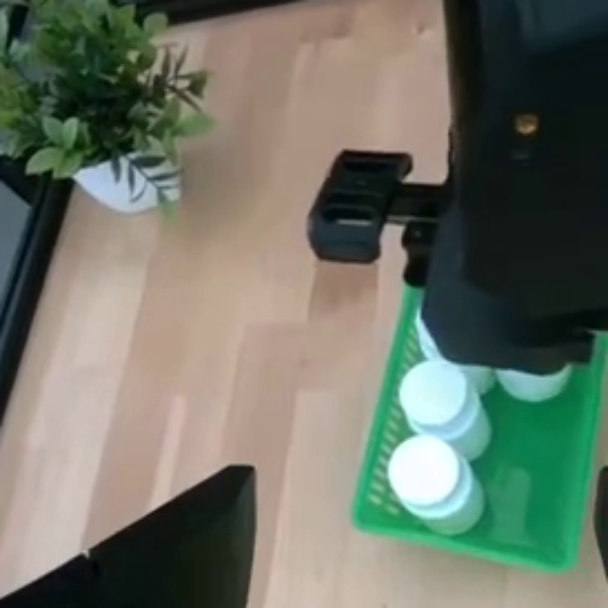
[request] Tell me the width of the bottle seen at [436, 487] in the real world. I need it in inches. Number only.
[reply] 1.5
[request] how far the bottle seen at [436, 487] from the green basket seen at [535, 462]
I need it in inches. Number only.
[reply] 3.5
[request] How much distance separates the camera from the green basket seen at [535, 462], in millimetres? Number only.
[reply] 410
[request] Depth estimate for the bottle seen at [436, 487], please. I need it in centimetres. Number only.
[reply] 35.1
